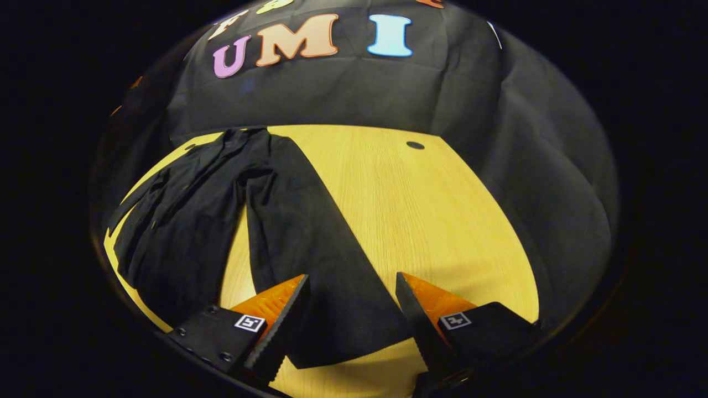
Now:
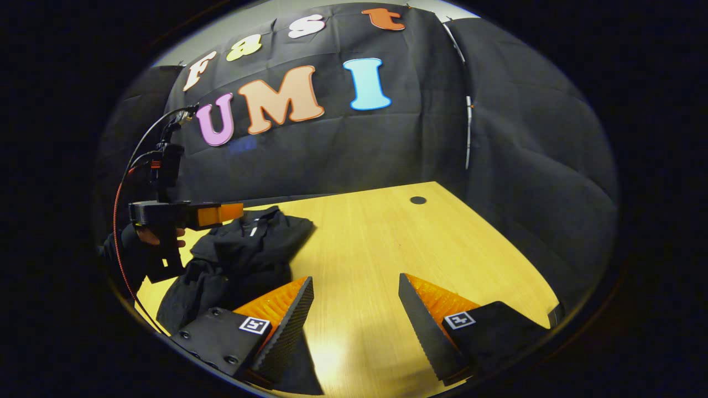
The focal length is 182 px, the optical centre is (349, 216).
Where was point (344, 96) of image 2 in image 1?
[363, 41]
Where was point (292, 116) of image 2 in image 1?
[303, 52]
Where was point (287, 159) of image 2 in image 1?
[290, 91]
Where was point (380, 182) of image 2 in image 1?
[382, 126]
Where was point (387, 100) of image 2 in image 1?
[408, 51]
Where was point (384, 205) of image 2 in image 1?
[375, 143]
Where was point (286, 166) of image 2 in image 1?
[287, 97]
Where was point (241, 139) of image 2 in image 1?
[248, 71]
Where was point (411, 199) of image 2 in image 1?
[408, 142]
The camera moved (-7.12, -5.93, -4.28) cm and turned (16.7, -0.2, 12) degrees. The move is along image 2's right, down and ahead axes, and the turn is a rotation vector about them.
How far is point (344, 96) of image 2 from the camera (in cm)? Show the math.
In image 1: (363, 41)
Lens distortion: too large to triangulate
Depth by eye ≈ 58.7 cm
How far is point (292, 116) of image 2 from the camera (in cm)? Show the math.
In image 1: (303, 52)
Lens distortion: too large to triangulate
Depth by eye ≈ 64.0 cm
